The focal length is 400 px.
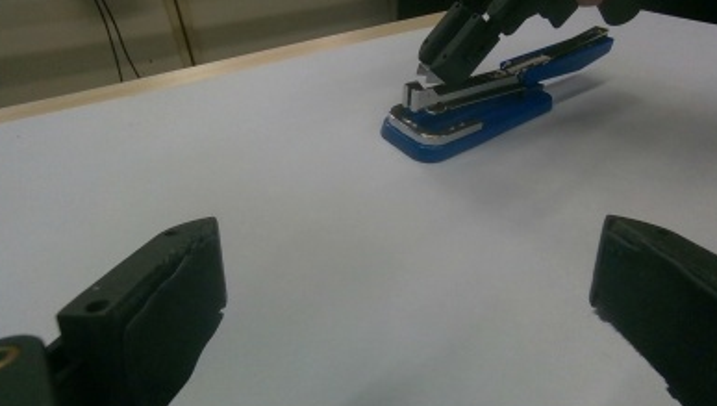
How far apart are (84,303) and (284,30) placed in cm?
159.9

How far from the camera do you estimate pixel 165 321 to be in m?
0.07

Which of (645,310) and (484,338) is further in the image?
(484,338)

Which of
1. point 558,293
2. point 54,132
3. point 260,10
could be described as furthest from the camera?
point 260,10

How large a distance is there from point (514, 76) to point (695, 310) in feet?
0.84

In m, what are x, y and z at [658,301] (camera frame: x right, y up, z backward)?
(0.053, -0.017, -0.070)

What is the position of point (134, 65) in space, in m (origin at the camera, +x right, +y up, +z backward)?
(-0.706, 0.433, -1.269)

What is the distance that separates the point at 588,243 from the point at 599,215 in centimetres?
2.6

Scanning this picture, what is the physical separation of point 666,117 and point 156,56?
54.71 inches

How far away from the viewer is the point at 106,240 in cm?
20.7

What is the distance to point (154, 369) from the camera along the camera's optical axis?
0.07 metres

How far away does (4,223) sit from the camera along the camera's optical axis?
0.718 feet

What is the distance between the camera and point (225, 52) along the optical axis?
141.9cm

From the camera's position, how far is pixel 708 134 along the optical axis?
27.7cm

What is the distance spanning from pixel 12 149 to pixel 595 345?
368 millimetres

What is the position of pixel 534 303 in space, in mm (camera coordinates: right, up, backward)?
(76, -43, -171)

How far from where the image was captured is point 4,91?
1.09m

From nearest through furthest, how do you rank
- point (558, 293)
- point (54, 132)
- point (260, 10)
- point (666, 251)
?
1. point (666, 251)
2. point (558, 293)
3. point (54, 132)
4. point (260, 10)

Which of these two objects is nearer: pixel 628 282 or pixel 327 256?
pixel 628 282

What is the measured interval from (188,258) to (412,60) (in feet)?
1.18

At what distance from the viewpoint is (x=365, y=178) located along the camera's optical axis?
0.24 m

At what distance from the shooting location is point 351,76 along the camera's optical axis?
0.36 metres

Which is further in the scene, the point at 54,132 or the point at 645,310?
the point at 54,132
